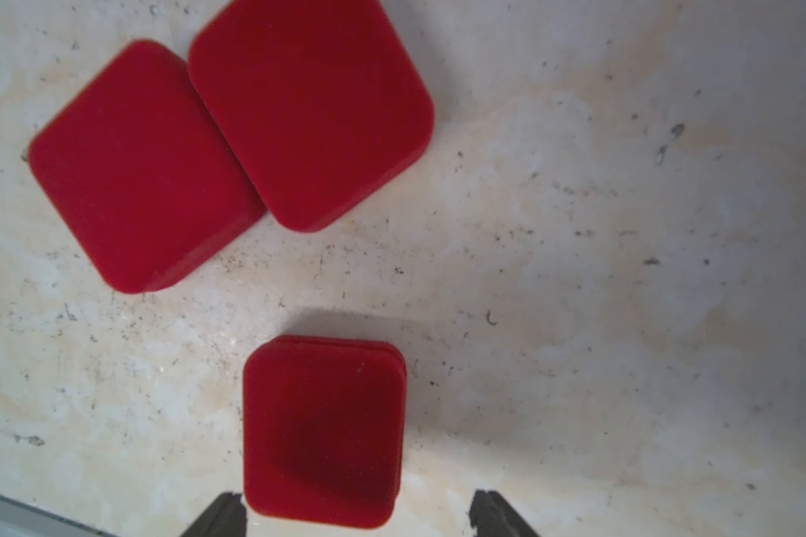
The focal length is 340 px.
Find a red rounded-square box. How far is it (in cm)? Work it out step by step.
Position in the image: (322, 388)
Edge pixels: (315, 521), (328, 338)
Span in pixels = √((328 − 315)² + (521 − 338)²) = 183 px
True span ≈ 5.7 cm
Distance from the camera = focal length × true span / span in pixels = 340 × 5.7 / 183 = 10.6 cm
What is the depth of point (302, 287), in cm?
12.3
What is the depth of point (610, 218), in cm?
10.7
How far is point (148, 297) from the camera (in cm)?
13.1
